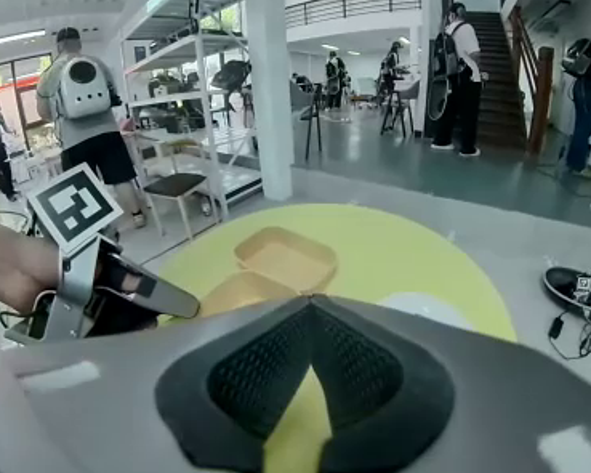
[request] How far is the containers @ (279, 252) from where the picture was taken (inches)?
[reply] 18.7 inches
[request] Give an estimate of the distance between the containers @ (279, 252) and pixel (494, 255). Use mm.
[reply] 1561 millimeters
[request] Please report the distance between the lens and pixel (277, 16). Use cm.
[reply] 136.7 centimeters
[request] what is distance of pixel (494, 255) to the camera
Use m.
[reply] 1.318 meters
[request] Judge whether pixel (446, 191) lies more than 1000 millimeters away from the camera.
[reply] yes
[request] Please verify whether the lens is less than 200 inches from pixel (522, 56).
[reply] yes
